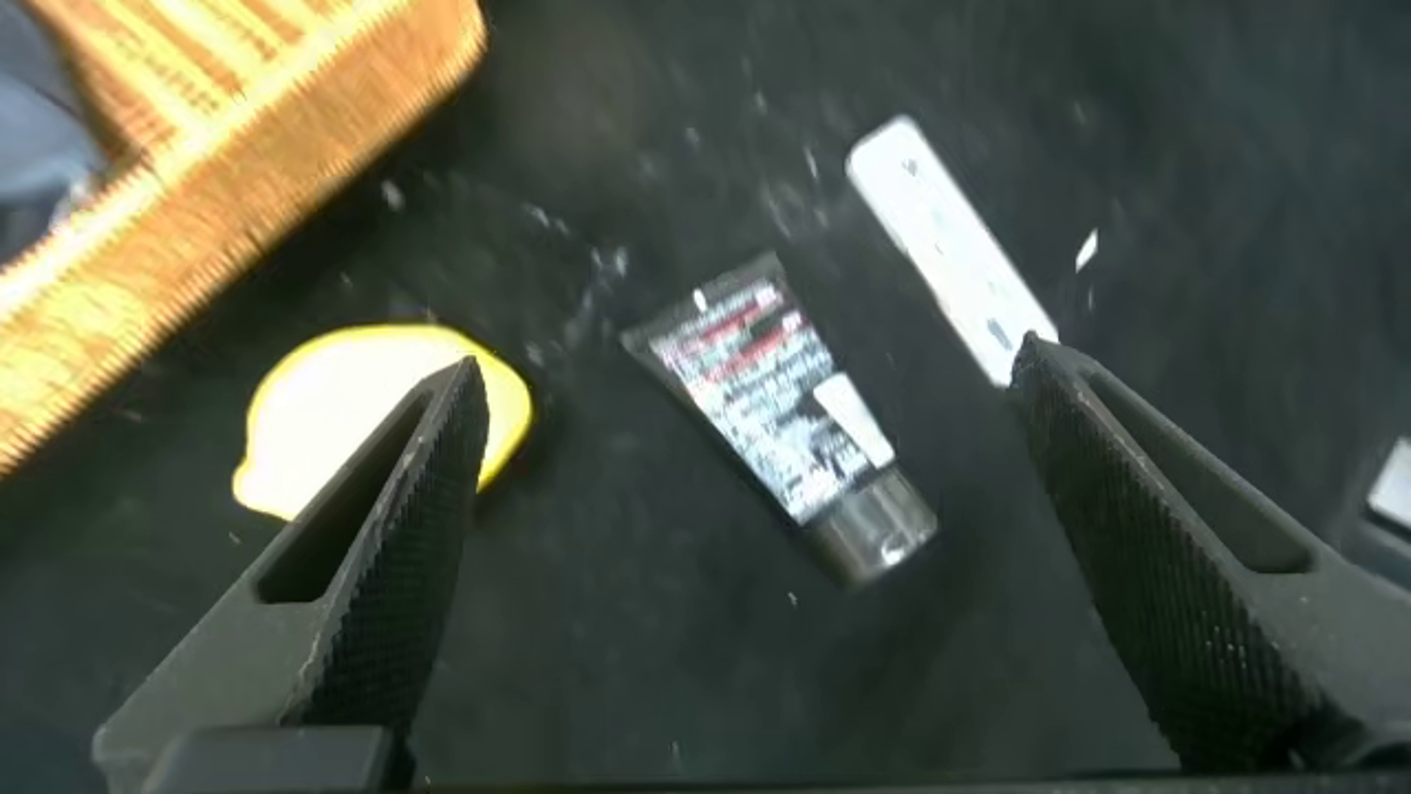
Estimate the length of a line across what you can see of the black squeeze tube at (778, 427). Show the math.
Real size ≈ 13.2 cm
Edges: (694, 291), (871, 578)
Size in the image = √((871 - 694)² + (578 - 291)²) = 337 px
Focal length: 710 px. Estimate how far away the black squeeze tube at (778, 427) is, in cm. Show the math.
Distance from the camera = focal length × real size / size in the image = 710 × 13.2 / 337 = 27.8 cm
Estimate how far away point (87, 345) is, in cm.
21.7
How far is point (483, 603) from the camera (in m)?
0.258
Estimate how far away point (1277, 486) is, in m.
0.361
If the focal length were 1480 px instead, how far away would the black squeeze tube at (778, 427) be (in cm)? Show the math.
Distance from the camera = focal length × real size / size in the image = 1480 × 13.2 / 337 = 58.0 cm
